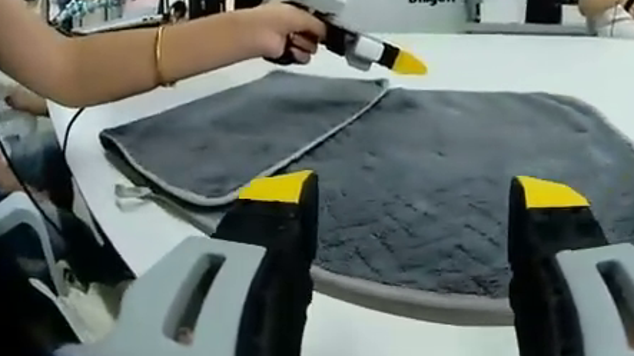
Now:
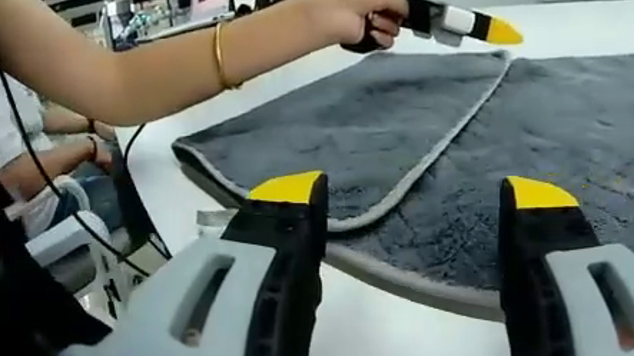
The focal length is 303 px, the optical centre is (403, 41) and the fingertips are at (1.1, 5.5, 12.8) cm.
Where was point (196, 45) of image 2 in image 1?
[140, 42]
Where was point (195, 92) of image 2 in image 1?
[133, 85]
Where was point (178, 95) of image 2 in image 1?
[118, 85]
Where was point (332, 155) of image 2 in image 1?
[215, 156]
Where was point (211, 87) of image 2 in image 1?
[147, 83]
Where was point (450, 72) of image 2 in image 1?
[332, 94]
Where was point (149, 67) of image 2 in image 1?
[98, 57]
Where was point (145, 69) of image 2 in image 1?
[94, 58]
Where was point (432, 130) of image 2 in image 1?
[294, 144]
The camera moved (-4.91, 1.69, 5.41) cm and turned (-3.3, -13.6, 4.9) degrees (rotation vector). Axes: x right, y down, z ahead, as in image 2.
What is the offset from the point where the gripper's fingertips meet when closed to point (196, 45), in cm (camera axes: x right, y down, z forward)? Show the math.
Same point in image 1: (140, 42)
Lens distortion: too large to triangulate
Estimated depth ≈ 22.2 cm
Right of the camera ≈ -18.2 cm
Down from the camera ≈ 0.3 cm
From the fingertips = (right, down, depth) - fingertips = (-18.2, 0.3, 22.2) - (1.1, 5.5, 12.8) = (-19.3, -5.2, 9.4) cm
Between the fingers? no
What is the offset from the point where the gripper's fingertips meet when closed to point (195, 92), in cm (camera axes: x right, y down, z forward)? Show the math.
Same point in image 1: (133, 85)
Lens distortion: too large to triangulate
Estimated depth ≈ 22.1 cm
Right of the camera ≈ -18.6 cm
Down from the camera ≈ 4.5 cm
From the fingertips = (right, down, depth) - fingertips = (-18.6, 4.5, 22.1) - (1.1, 5.5, 12.8) = (-19.7, -1.0, 9.3) cm
Between the fingers? no
